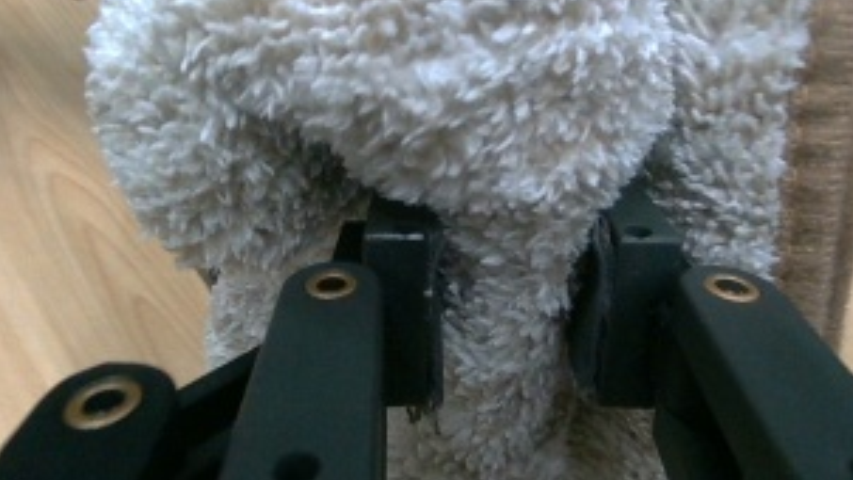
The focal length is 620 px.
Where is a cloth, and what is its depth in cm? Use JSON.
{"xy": [458, 63], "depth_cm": 7.7}
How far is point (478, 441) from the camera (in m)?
0.097
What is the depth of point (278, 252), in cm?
10.1
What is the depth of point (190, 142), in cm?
8.7
